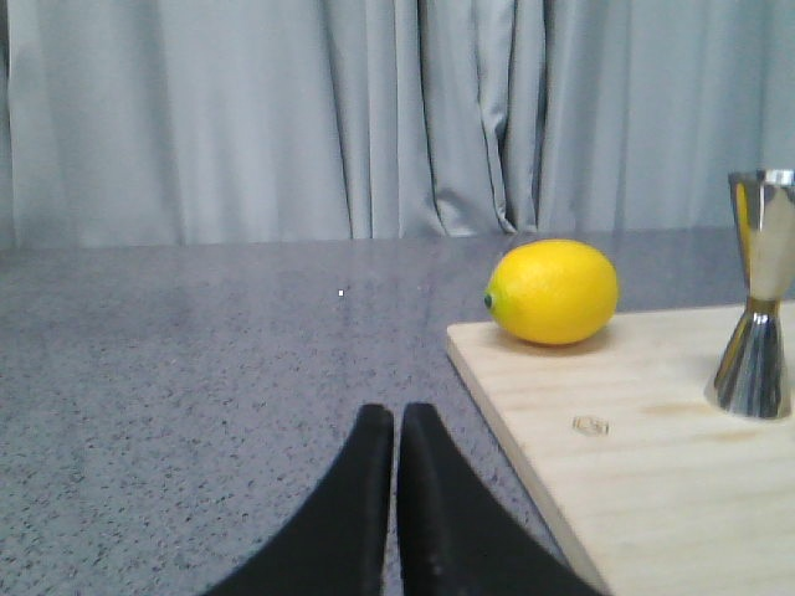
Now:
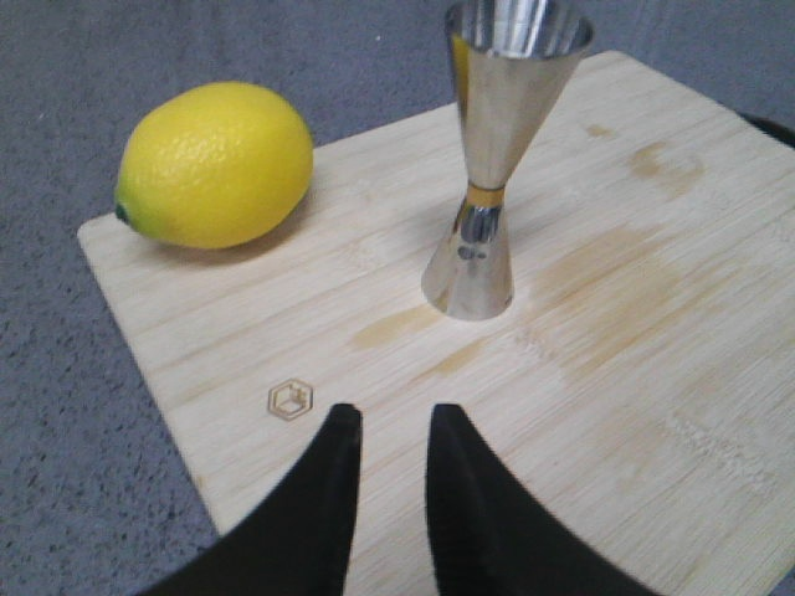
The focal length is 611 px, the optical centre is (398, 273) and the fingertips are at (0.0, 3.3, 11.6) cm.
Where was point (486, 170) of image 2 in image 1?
[761, 281]
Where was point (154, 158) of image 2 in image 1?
[516, 268]
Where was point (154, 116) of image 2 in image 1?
[516, 250]
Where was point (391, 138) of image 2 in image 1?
[679, 317]
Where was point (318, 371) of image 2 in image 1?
[614, 417]
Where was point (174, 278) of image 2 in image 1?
[509, 356]
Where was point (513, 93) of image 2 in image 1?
[784, 214]
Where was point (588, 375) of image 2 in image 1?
out of view
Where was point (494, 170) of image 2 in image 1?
[769, 280]
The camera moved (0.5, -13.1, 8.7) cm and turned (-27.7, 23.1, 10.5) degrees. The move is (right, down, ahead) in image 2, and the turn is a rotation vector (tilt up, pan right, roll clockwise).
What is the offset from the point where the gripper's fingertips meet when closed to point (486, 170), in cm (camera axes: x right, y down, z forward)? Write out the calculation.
In image 1: (761, 281)
Lens distortion: small
With the camera's turn undone = (761, 281) rotated by (27.7, -23.1, -10.5) degrees = (471, -65)
Shift in y = -65 - 170 = -235 px
Pixels from centre = -65 - 273 = -338 px
Depth = (focal length * move down - pixels from centre * move ahead) / shift = (611 * (-13.1) - (-338) * 8.7) / (-235) = (-8004.1 - (-2940.6)) / (-235) = -5063.5 / (-235) = 21.5 cm
Right of the camera = (x - centre x) * depth / focal length = (486 - 398) * 21.5 / 611 = 3.1 cm
Down from the camera = (y - centre y) * depth / focal length = (170 - 273) * 21.5 / 611 = -3.6 cm
From the fingertips = (right, down, depth) - fingertips = (3.1, -3.6, 21.5) - (0.0, 3.3, 11.6) = (3.1, -6.9, 9.9) cm
Between the fingers? no
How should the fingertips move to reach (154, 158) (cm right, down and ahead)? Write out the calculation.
In image 1: (516, 268)
Lens distortion: small
With the camera's turn undone = (516, 268) rotated by (27.7, -23.1, -10.5) degrees = (227, -59)
Shift in y = -59 - 158 = -217 px
Pixels from centre = -59 - 273 = -332 px
Depth = (focal length * move down - pixels from centre * move ahead) / shift = (611 * (-13.1) - (-332) * 8.7) / (-217) = (-8004.1 - (-2888.4)) / (-217) = -5115.7 / (-217) = 23.6 cm
Right of the camera = (x - centre x) * depth / focal length = (154 - 398) * 23.6 / 611 = -9.4 cm
Down from the camera = (y - centre y) * depth / focal length = (158 - 273) * 23.6 / 611 = -4.4 cm
From the fingertips = (right, down, depth) - fingertips = (-9.4, -4.4, 23.6) - (0.0, 3.3, 11.6) = (-9.4, -7.7, 12.0) cm
Between the fingers? no
